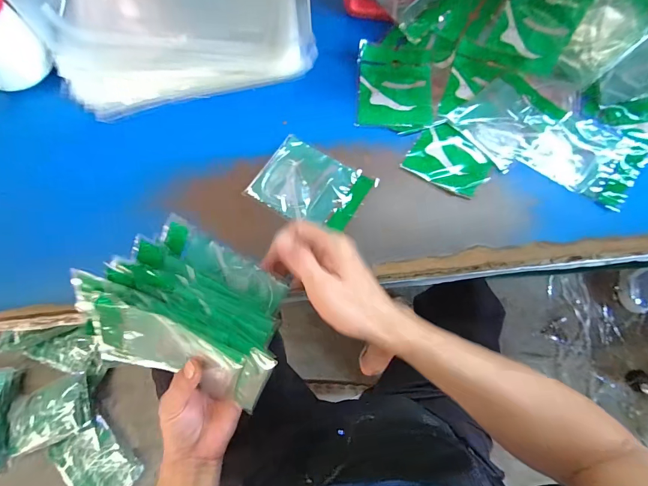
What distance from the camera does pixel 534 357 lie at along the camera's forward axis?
1085 mm

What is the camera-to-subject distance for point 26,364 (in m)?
1.093

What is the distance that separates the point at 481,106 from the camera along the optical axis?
482 millimetres

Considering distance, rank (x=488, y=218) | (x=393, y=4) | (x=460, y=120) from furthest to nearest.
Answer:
1. (x=393, y=4)
2. (x=460, y=120)
3. (x=488, y=218)

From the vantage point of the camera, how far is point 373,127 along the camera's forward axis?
481 mm

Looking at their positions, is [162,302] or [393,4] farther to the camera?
[393,4]

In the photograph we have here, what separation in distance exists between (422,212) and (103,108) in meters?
0.452

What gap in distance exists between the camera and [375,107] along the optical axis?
491 mm

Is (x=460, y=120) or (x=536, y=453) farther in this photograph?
(x=460, y=120)

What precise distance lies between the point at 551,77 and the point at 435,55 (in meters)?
0.168

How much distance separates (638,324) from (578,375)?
0.292 metres

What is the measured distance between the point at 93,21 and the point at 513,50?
61.1 centimetres

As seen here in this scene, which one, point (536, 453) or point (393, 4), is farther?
point (393, 4)

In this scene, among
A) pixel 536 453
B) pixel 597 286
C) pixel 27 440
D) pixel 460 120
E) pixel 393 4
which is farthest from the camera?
pixel 597 286

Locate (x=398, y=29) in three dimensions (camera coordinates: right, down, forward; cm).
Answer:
(11.3, -32.2, 52.5)

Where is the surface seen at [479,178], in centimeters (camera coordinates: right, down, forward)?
(19.9, -8.3, 44.9)

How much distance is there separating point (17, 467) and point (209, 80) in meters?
1.229

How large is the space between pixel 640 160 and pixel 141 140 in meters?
0.753

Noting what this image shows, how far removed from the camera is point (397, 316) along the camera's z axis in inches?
12.52

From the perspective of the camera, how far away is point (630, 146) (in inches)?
18.20

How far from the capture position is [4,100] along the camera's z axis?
490 millimetres

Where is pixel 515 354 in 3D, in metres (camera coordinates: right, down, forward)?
(0.605, 0.350, 1.115)

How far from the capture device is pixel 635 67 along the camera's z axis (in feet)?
1.594
